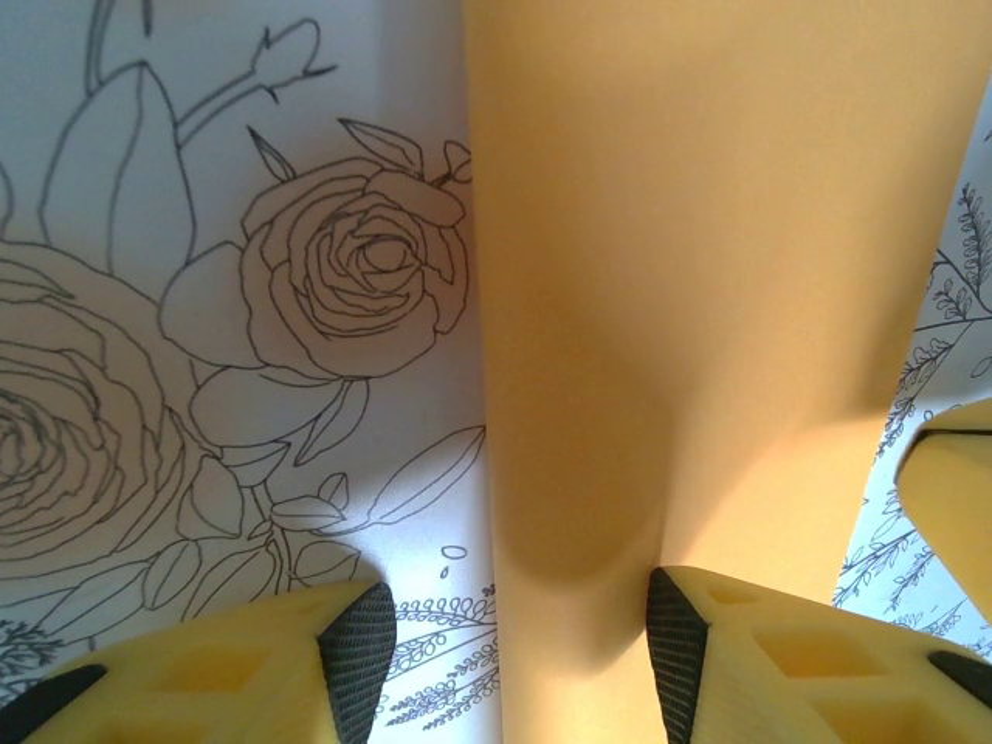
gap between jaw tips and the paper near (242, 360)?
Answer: 54 mm
